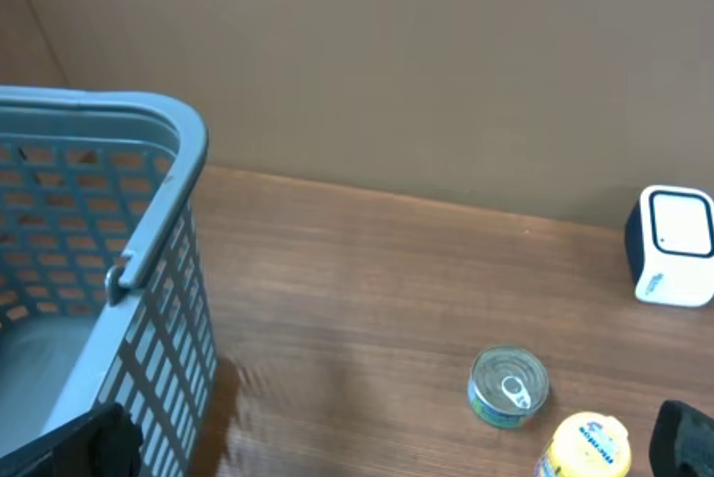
Could you tell me the width of the can at (x=509, y=380)?
=> Approx. 3.0 in
